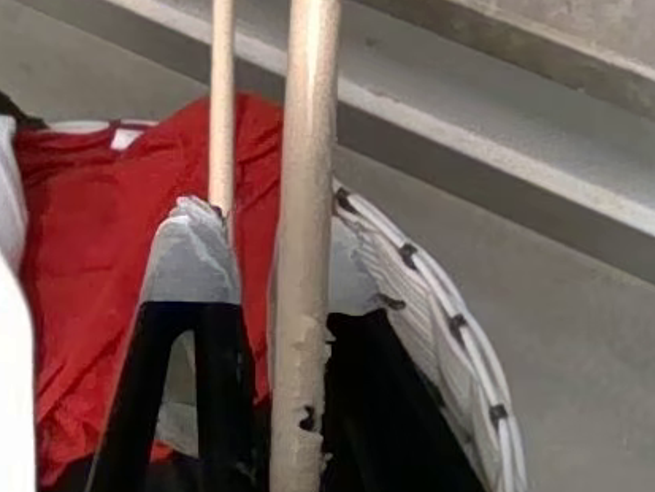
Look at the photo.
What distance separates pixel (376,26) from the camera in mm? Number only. 671
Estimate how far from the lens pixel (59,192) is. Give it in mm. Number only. 436
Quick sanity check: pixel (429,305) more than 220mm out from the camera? yes
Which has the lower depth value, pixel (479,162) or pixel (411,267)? pixel (411,267)
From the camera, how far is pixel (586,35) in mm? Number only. 564
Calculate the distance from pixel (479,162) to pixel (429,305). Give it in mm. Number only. 324
